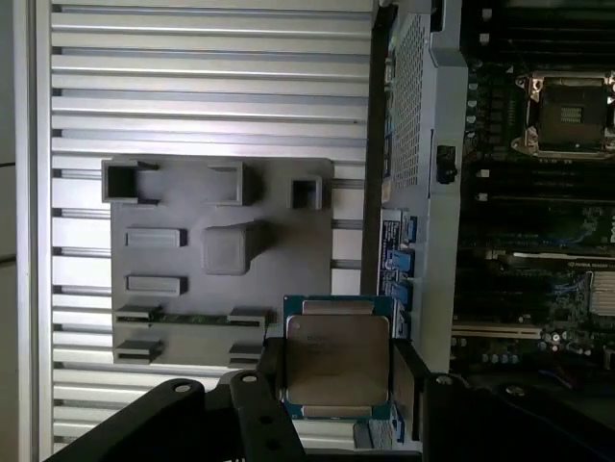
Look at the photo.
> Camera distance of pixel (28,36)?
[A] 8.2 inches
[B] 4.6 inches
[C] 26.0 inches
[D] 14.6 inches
[D]
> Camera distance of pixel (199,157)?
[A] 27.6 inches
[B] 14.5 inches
[B]
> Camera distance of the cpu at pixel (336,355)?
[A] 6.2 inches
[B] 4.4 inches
[A]
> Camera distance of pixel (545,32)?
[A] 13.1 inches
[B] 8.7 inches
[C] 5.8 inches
[A]
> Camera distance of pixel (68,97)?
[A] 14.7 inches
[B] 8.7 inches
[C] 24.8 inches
[A]
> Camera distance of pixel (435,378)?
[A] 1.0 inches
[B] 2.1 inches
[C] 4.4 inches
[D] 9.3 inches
[C]
